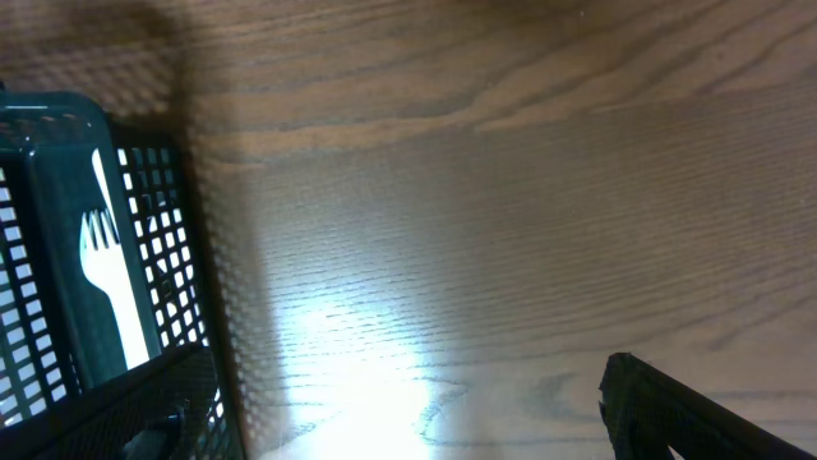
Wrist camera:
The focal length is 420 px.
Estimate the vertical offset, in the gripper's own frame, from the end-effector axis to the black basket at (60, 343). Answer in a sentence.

The gripper should go 0.11 meters down.

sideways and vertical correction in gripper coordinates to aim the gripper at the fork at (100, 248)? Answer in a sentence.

Shift 0.20 meters to the left and 0.05 meters down.

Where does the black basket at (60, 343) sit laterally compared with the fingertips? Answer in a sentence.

It comes to 0.23 meters to the left.

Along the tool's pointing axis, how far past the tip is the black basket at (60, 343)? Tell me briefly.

About 0.15 meters, forward only.

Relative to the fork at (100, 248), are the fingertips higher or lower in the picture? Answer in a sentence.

The fingertips are lower in the picture.

